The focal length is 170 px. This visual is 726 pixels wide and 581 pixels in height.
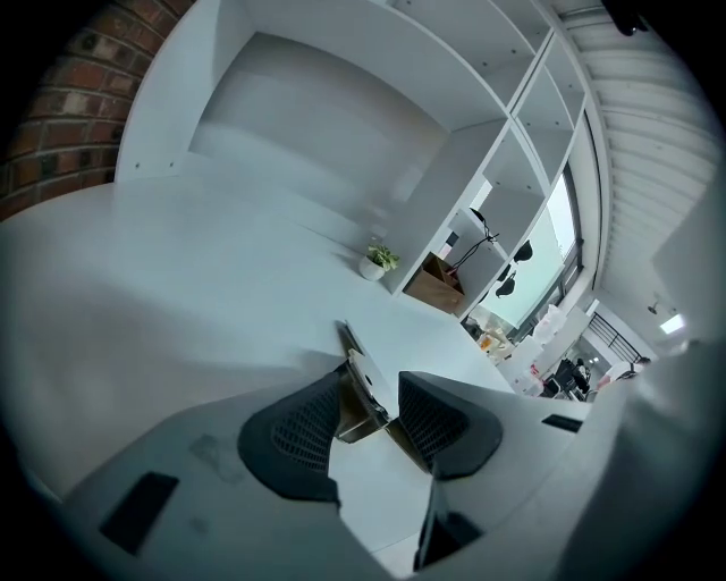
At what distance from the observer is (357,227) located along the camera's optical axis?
515mm

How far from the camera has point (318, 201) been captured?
1.754 ft

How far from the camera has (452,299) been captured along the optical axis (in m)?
0.444

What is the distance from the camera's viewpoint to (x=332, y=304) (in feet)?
0.772

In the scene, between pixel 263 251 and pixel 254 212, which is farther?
pixel 254 212

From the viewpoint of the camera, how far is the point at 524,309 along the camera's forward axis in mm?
2001

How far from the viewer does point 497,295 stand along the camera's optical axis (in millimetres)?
1567

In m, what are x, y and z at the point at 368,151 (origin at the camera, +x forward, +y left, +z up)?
(0.478, -0.007, 0.462)

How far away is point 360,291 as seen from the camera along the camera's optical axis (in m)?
0.321

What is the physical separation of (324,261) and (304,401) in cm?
31.0

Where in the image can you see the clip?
[361, 375]

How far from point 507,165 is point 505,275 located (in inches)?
53.15

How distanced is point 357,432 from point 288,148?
2.216 feet

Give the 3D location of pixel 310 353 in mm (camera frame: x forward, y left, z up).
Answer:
(147, 51, -58)

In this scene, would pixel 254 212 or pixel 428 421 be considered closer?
pixel 428 421

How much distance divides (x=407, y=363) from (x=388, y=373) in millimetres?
44

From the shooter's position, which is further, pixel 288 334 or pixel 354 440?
pixel 288 334

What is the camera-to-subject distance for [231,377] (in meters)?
0.091
